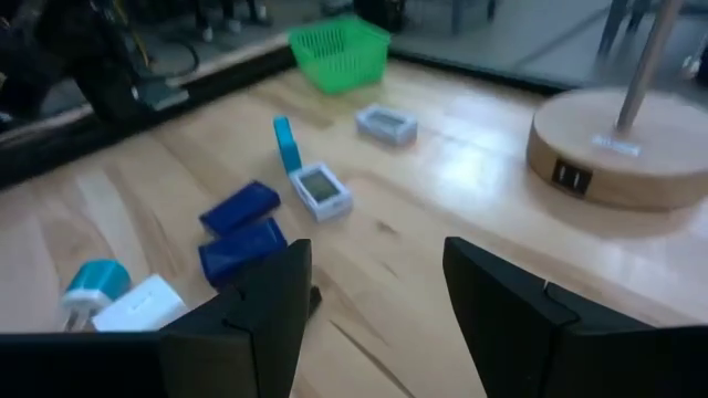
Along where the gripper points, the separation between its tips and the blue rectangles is 7 inches.
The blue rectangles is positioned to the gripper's left.
